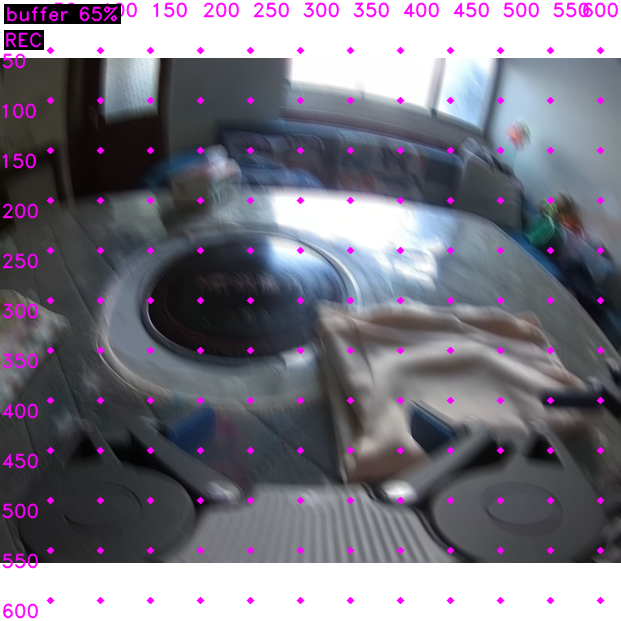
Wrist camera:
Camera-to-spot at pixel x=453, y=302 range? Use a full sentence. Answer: Along the camera's viewing axis, the spot at pixel x=453, y=302 is 34cm out.
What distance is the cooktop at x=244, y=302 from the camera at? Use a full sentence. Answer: The distance between the lens and the cooktop at x=244, y=302 is 29cm.
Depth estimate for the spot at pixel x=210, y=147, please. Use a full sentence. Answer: The range from the camera to the spot at pixel x=210, y=147 is 168cm.
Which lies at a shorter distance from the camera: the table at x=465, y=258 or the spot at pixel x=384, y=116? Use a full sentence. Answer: Of the table at x=465, y=258 and the spot at pixel x=384, y=116, the camera is closer to the table at x=465, y=258.
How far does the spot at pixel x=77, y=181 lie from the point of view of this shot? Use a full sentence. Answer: The camera is separated from the spot at pixel x=77, y=181 by 167cm.
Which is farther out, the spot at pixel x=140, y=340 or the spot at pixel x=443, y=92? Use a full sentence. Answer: From the camera's viewpoint, the farther of the spot at pixel x=140, y=340 and the spot at pixel x=443, y=92 is the spot at pixel x=443, y=92.
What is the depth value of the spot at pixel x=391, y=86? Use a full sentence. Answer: From where the picture was taken, the spot at pixel x=391, y=86 is about 215cm away.
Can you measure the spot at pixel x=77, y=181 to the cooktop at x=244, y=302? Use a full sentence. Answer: distance from the spot at pixel x=77, y=181 to the cooktop at x=244, y=302 is roughly 245cm
